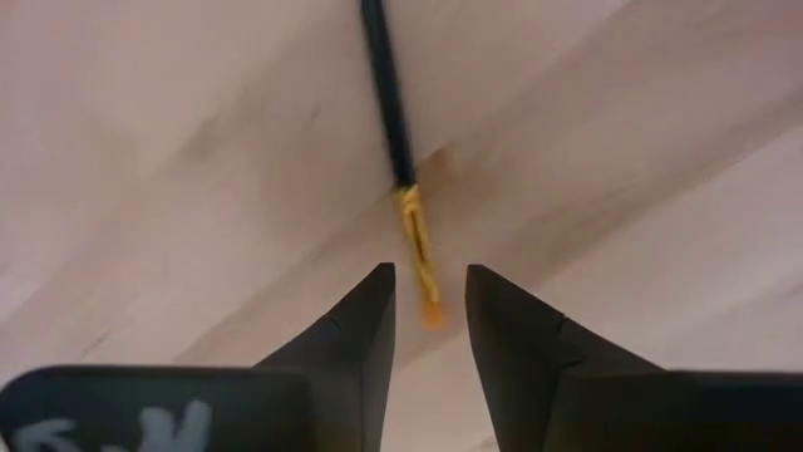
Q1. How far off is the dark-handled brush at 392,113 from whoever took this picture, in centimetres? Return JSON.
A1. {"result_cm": 10.8}

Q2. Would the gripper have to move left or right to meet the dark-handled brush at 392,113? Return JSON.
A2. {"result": "left"}

